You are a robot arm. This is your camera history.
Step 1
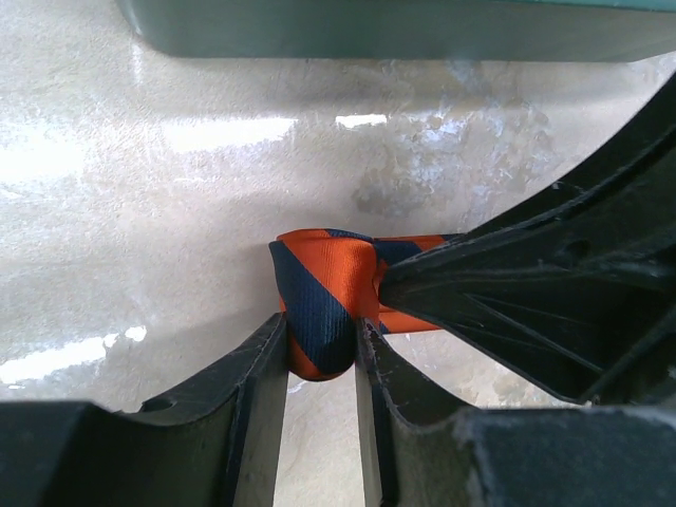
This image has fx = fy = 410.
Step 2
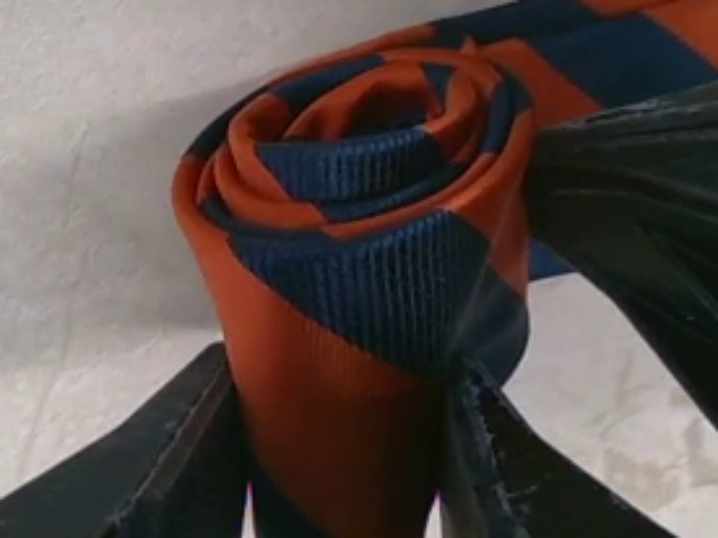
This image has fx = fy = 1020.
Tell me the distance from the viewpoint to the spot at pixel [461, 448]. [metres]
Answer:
I'd estimate 0.105m.
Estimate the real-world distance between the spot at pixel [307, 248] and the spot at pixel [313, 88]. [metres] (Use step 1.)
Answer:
About 0.088m, straight-line.
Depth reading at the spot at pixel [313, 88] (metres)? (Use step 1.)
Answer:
Roughly 0.181m from the viewpoint.
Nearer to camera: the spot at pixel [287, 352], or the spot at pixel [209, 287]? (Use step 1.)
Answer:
The spot at pixel [287, 352] is in front.
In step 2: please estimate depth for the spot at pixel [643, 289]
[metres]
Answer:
The depth is 0.160m.
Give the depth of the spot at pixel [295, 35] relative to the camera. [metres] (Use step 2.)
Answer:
Approximately 0.177m.
